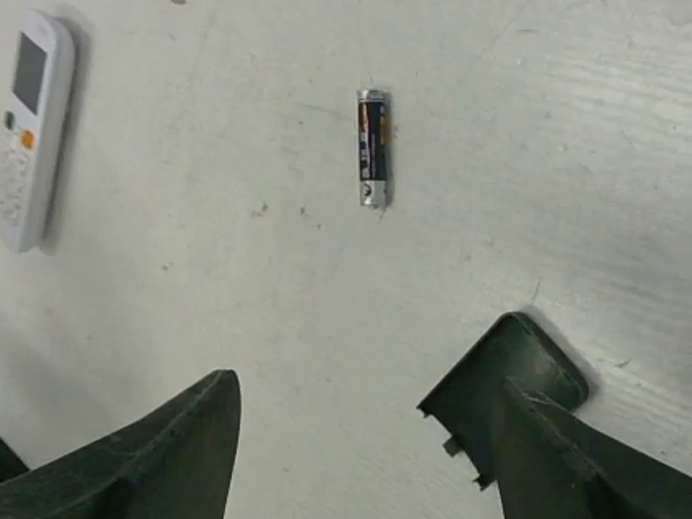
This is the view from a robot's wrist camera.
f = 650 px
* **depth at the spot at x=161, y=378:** 36.0 centimetres
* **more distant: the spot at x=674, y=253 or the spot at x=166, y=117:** The spot at x=166, y=117
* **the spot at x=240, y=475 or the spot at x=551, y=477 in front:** The spot at x=551, y=477
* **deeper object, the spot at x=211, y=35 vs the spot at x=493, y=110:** The spot at x=211, y=35
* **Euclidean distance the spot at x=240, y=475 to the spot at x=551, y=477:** 24.4 centimetres
